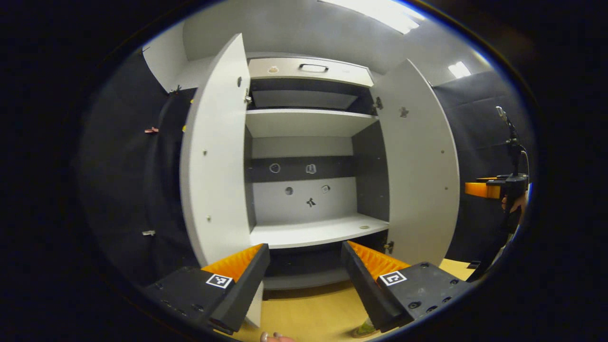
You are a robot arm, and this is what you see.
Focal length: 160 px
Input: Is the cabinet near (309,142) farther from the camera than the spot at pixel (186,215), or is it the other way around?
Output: The cabinet near (309,142) is farther.
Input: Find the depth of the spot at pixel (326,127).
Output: I'd say 0.600 meters.
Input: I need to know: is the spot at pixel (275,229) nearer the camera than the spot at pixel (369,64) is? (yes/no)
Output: yes
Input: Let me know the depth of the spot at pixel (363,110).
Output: The depth is 0.583 meters.
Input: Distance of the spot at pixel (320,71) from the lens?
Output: Its depth is about 0.463 meters.
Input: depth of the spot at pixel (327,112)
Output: Looks like 0.478 meters.
